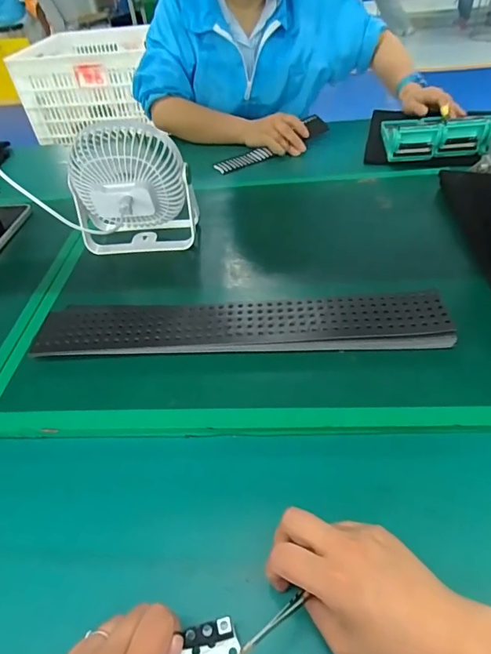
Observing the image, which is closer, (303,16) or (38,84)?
(303,16)

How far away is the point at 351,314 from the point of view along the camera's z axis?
0.476 meters

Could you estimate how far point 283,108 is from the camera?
3.139 feet

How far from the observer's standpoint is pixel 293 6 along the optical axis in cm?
84.7

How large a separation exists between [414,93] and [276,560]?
2.852ft

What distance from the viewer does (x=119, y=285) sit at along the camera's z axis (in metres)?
0.643

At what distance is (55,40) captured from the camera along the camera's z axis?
5.163ft

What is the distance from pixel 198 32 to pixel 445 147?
50.8cm

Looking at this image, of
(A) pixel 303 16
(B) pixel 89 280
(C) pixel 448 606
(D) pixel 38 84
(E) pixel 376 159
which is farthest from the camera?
(D) pixel 38 84

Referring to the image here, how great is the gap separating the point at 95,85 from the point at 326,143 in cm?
95.3

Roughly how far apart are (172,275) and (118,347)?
0.201 meters

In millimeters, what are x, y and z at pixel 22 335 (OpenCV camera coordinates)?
(-268, 10, 529)

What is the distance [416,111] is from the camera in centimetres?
84.2

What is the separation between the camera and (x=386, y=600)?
0.268m

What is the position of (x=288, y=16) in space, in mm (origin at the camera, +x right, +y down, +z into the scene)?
(83, -602, 851)

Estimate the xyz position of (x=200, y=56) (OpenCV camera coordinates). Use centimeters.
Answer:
(-8.9, -53.1, 86.4)

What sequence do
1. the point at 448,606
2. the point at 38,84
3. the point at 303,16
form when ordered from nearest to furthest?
the point at 448,606 < the point at 303,16 < the point at 38,84

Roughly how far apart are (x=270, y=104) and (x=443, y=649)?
0.950 meters

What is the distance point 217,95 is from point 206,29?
0.371 feet

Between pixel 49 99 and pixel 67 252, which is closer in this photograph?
pixel 67 252

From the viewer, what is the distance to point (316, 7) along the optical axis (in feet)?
2.824

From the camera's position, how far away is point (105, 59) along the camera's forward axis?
136.6 centimetres

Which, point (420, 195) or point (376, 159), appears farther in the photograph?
point (376, 159)
